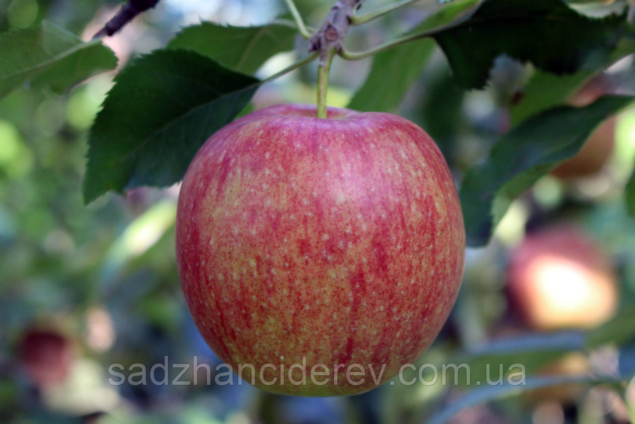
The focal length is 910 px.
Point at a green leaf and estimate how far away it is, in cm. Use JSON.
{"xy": [160, 119], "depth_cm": 26.4}
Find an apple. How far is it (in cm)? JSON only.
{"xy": [318, 247], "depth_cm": 22.1}
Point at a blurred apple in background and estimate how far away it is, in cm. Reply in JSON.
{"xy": [561, 280], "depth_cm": 61.5}
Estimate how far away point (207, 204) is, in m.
0.232
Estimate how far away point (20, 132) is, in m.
0.687
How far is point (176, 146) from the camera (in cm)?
26.8
